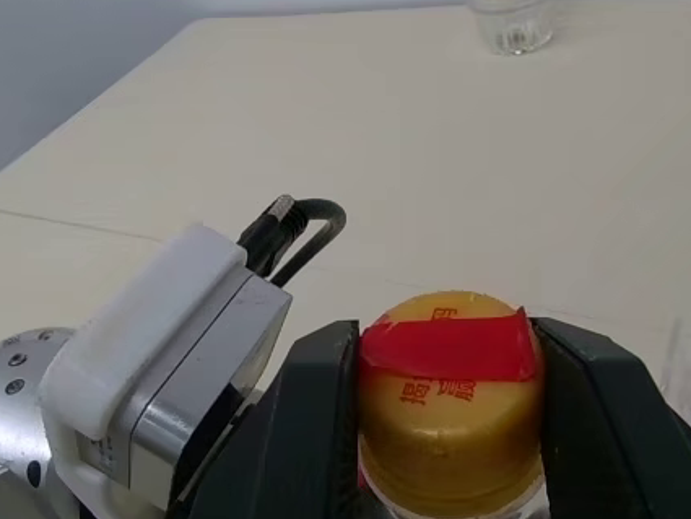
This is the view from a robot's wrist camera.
Q: Who is nearer to the camera, the spot at <2, 405> or the spot at <516, 511>?
A: The spot at <516, 511>.
Q: Who's farther from the camera here, the spot at <135, 326> or the spot at <327, 212>?
A: The spot at <327, 212>.
Q: Compare the spot at <504, 368> with the spot at <644, 334>: which one is closer to the camera?
A: The spot at <504, 368>.
Q: what depth is the spot at <498, 266> at
A: 37.3cm.
Q: What distance is there between the spot at <516, 511> and the spot at <644, 334>?
A: 24.6cm.
